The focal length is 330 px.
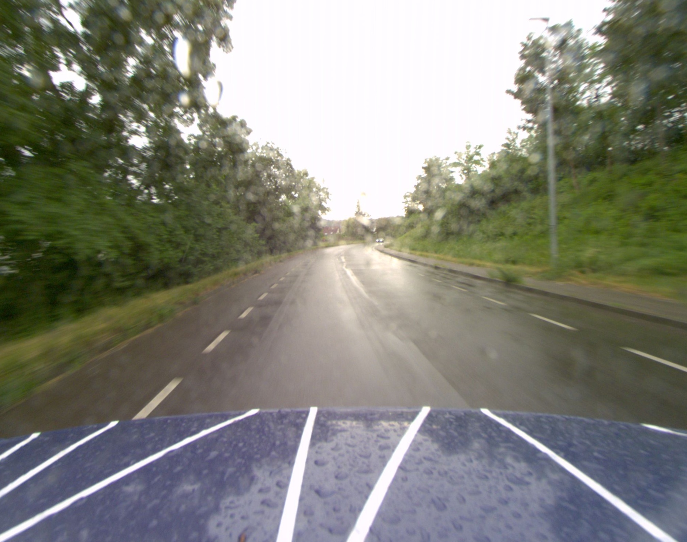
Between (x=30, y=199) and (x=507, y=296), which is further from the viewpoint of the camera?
(x=507, y=296)

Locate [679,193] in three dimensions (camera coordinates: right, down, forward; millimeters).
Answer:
(10342, -2477, 11174)

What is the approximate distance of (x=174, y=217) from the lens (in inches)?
360

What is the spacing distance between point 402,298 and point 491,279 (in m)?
3.58

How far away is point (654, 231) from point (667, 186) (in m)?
3.43

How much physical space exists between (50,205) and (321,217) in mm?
52251

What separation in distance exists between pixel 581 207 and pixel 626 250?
6.11 m

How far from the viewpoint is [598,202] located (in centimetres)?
1500

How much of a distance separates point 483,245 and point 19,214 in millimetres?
20928

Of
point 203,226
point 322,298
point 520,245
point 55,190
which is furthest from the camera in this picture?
point 520,245

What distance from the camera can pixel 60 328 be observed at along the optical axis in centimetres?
532

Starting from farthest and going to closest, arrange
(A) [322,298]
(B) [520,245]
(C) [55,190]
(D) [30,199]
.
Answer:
1. (B) [520,245]
2. (A) [322,298]
3. (C) [55,190]
4. (D) [30,199]

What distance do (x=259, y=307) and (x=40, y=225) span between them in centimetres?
463

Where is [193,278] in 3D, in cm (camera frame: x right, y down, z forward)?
(-475, 22, 1012)

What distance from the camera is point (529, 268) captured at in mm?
13790

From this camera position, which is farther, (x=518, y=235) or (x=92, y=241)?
(x=518, y=235)

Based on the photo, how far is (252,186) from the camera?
2481 centimetres

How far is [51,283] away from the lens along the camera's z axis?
5712 millimetres

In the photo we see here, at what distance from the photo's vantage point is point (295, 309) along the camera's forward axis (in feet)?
26.2

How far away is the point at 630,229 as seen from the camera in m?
11.9

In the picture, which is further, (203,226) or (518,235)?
(518,235)

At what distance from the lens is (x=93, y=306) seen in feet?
21.1

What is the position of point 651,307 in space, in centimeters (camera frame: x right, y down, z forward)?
(625, 70, 755)
